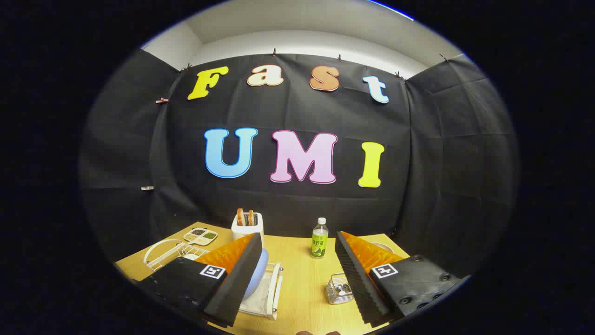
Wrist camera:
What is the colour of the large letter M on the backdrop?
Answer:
The letter M is pink.
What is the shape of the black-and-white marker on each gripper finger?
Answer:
Each marker is square.
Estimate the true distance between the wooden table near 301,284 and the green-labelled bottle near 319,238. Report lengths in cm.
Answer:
About 20.5 centimeters
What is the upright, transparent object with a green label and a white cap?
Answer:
A plastic bottle.
